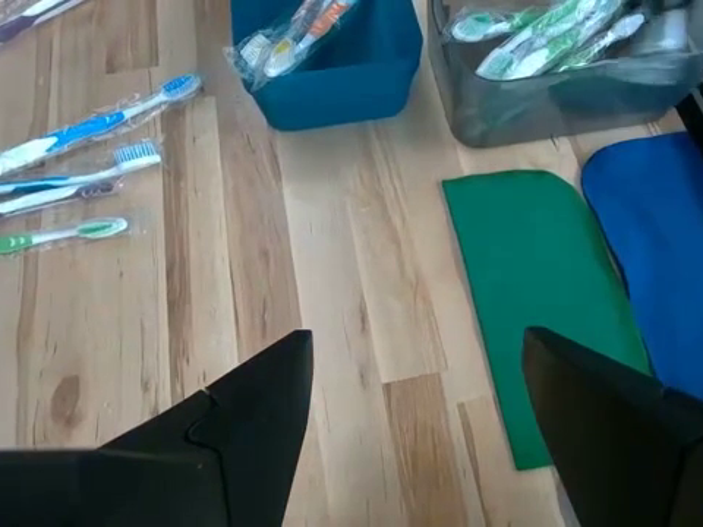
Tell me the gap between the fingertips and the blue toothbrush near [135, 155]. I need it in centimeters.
32.6
